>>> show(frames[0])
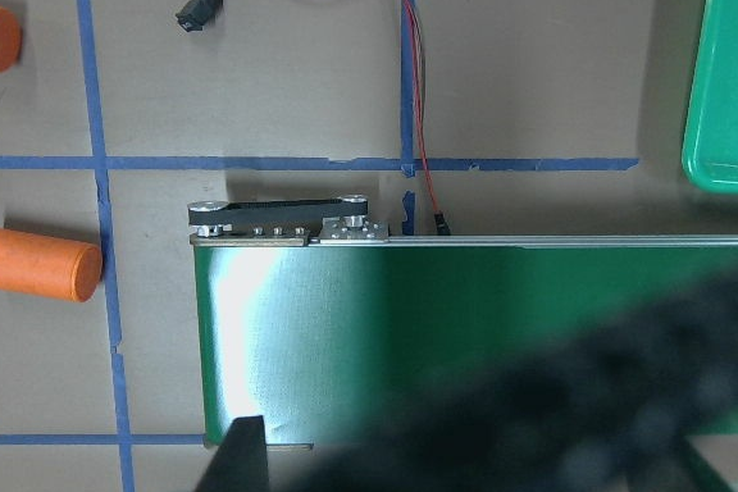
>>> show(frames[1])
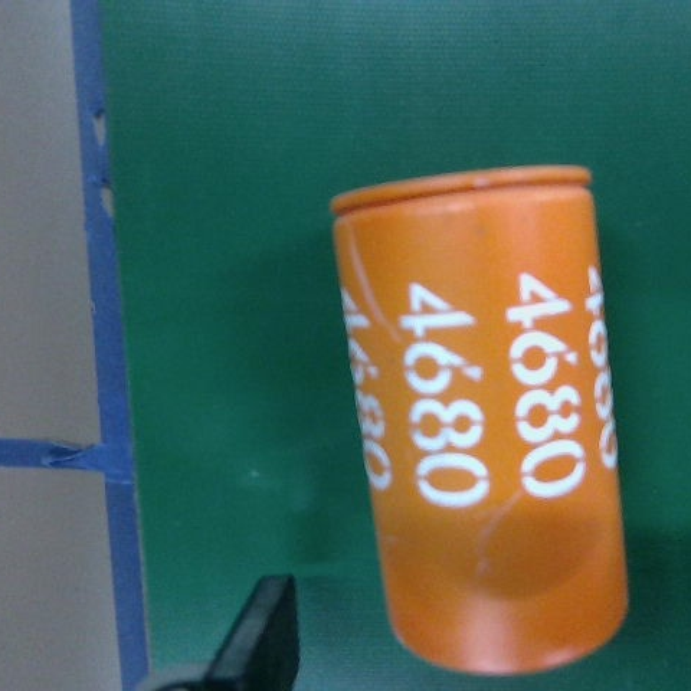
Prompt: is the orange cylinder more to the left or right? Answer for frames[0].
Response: Left.

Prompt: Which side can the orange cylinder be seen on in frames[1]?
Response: Right.

